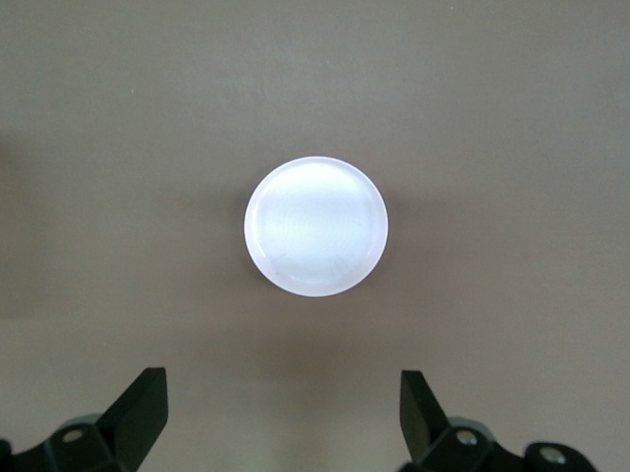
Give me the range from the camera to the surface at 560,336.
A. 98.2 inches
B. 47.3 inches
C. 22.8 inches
C. 22.8 inches
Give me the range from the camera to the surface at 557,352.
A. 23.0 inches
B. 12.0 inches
A. 23.0 inches
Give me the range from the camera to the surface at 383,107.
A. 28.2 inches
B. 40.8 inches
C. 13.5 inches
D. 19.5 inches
D. 19.5 inches
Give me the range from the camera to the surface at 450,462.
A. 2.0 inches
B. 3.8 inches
B. 3.8 inches
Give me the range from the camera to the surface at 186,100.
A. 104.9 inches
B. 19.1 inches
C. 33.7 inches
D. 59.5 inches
B. 19.1 inches
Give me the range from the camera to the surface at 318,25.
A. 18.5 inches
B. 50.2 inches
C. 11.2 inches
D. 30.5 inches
A. 18.5 inches
